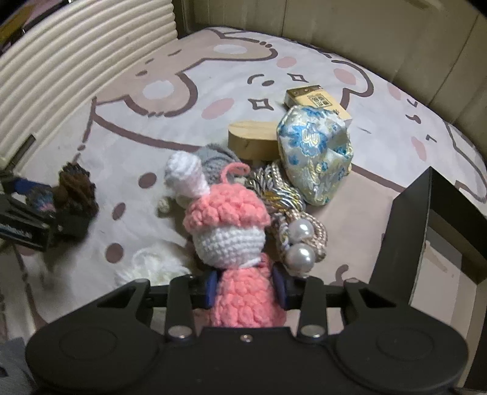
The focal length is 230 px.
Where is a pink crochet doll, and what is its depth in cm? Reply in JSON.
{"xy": [227, 218], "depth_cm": 11.6}
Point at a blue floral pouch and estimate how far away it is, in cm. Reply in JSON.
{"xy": [313, 137], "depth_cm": 17.0}
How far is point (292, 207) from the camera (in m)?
0.17
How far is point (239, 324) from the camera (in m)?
0.10
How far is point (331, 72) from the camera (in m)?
0.32
